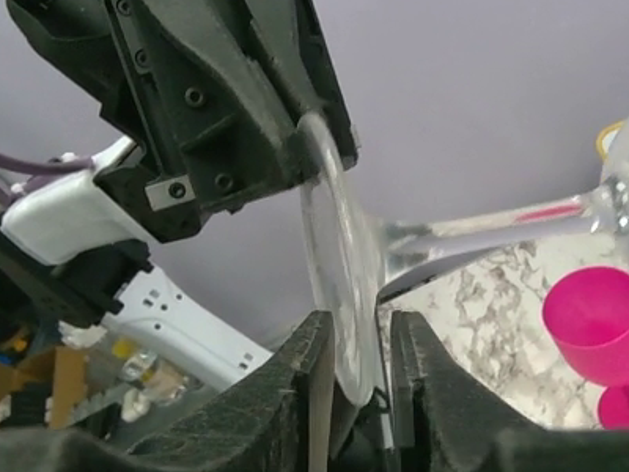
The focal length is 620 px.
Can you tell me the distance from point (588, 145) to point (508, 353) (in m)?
0.302

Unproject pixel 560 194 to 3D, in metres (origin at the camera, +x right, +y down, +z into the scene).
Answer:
(0.340, -0.058, 0.824)

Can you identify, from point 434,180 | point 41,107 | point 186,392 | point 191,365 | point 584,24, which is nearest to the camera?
point 191,365

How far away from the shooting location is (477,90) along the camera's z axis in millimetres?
737

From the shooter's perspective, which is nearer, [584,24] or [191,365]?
[191,365]

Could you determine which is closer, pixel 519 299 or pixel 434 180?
pixel 519 299

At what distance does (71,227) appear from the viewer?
480 millimetres

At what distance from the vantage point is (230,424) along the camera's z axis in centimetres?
8.2

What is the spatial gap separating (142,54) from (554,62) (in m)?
0.623

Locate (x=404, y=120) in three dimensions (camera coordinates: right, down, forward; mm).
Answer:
(112, -143, 760)

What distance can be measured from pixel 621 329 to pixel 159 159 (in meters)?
0.405

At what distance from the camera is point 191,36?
0.187 meters

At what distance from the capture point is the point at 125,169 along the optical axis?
1.178 ft

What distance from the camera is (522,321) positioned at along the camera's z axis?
0.714 metres

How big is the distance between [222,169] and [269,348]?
0.745 metres

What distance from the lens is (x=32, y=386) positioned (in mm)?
2297

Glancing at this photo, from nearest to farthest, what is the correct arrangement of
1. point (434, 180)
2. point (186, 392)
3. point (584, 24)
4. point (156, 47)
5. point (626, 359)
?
point (156, 47) → point (626, 359) → point (584, 24) → point (434, 180) → point (186, 392)

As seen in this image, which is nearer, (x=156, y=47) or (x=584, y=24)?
(x=156, y=47)

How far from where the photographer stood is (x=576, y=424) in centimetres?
58.7

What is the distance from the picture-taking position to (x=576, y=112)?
753mm

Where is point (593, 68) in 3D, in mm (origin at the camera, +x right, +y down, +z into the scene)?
(339, -204, 719)

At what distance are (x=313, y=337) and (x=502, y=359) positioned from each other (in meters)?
0.621

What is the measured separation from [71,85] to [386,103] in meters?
0.358
